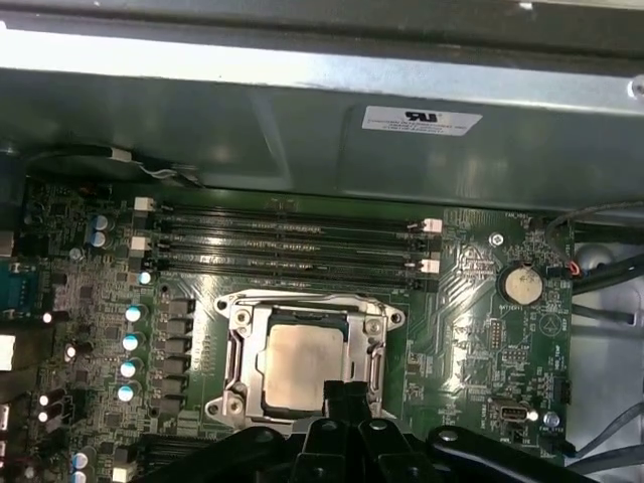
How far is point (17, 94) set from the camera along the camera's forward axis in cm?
11.6

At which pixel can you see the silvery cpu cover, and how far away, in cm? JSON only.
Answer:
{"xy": [239, 347], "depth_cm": 20.9}

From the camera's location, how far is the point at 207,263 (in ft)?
0.706

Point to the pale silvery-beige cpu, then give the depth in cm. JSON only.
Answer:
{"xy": [294, 365], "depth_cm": 20.6}

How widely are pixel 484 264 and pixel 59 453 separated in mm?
249

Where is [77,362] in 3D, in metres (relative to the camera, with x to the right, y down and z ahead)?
(-0.130, 0.063, 0.213)

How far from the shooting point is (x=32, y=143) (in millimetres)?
161

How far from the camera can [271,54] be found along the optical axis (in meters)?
0.070

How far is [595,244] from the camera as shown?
0.765 ft

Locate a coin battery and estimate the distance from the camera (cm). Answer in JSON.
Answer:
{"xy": [522, 285], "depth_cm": 21.1}

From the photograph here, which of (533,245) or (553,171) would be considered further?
(533,245)

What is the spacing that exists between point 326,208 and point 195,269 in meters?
0.078

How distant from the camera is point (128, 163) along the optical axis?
188mm

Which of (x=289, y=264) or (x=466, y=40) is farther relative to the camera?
(x=289, y=264)

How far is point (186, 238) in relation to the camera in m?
0.215

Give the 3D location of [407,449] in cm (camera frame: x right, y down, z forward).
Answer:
(2.2, 5.1, 9.9)

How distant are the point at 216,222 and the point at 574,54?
0.179m

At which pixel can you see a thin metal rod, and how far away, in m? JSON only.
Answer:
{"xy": [310, 298], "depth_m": 0.212}

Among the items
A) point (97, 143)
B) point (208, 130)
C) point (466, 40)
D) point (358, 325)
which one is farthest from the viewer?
point (358, 325)

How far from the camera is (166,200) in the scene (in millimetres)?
216

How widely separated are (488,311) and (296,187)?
0.123 metres
